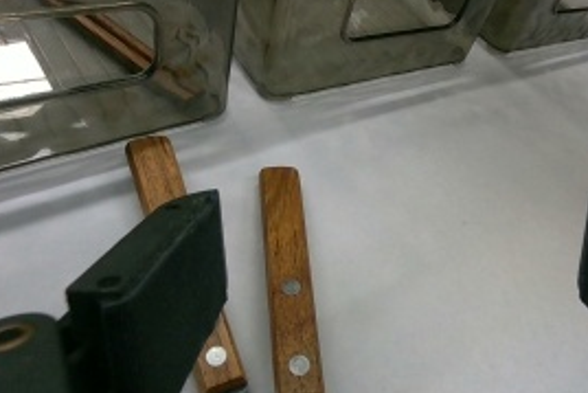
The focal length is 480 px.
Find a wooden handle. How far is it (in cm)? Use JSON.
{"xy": [292, 328], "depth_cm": 14.2}
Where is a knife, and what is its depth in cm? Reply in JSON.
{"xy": [220, 374], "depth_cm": 13.7}
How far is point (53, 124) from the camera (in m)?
0.165
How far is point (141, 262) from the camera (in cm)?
6.9
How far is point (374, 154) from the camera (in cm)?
23.1
